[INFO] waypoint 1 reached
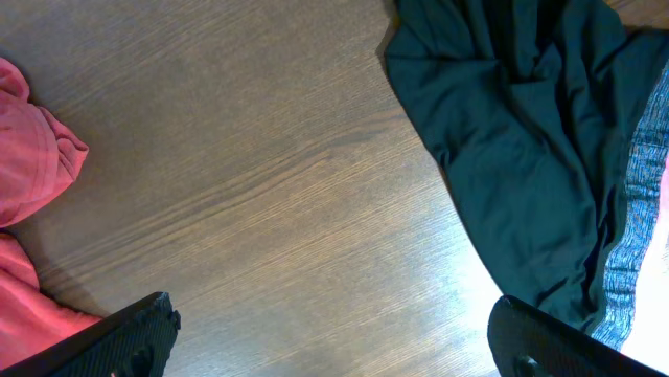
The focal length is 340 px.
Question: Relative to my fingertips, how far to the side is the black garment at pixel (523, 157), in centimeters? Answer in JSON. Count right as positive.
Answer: {"right_cm": 18.8}

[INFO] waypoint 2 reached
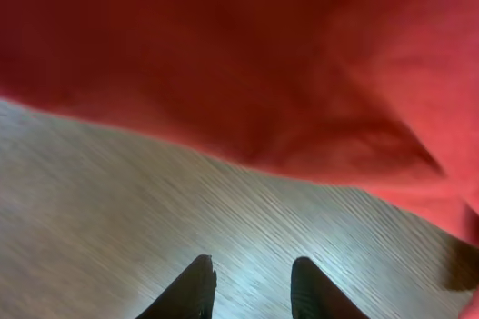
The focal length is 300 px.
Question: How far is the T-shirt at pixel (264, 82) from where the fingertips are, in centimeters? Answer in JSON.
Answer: {"value_cm": 8.0}

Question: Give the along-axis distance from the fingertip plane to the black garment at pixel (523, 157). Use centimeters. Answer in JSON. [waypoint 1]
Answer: {"value_cm": 24.7}

